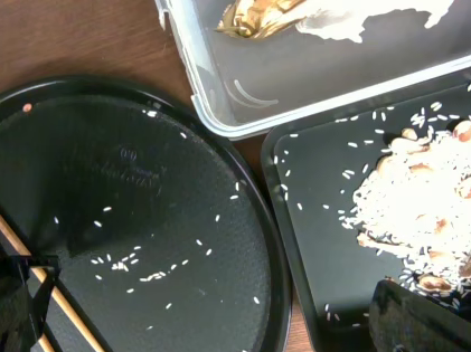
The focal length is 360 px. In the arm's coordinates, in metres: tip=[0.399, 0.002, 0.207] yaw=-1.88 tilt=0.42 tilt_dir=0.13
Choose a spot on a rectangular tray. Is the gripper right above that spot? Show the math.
Rectangular tray: pixel (264, 82)
Where the gripper would land: (244, 194)
Offset right in the picture ≈ 0.015 m
Offset up in the picture ≈ 0.091 m
Picture right, in the arm's axes = (cos(yaw), sin(yaw)) = (cos(-1.88), sin(-1.88)) = (-0.304, -0.953)
Picture up, in the arm's axes = (-sin(yaw), cos(yaw)) = (0.953, -0.304)
Move = offset right × picture right + offset up × picture up = 0.015 × (-0.304, -0.953) + 0.091 × (0.953, -0.304) = (0.082, -0.042) m
Goal = tip + move = (0.399, 0.002) + (0.082, -0.042) = (0.481, -0.040) m
Distance to move = √(0.082² + (-0.042)²) = 0.092 m
Lined up (within 0.02 m)? 0.092 ≥ 0.02, so no
